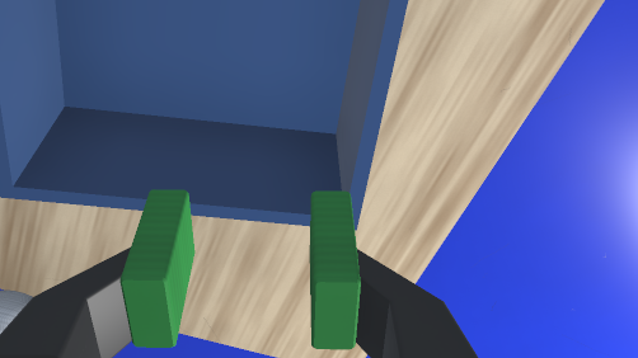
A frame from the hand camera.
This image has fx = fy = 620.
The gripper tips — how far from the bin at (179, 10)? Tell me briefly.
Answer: Close to 6.7 inches.
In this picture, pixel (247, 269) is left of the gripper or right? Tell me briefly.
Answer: left
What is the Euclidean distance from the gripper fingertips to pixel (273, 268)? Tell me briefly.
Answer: Distance is 9.7 inches.
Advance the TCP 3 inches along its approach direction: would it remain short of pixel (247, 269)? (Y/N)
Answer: Y
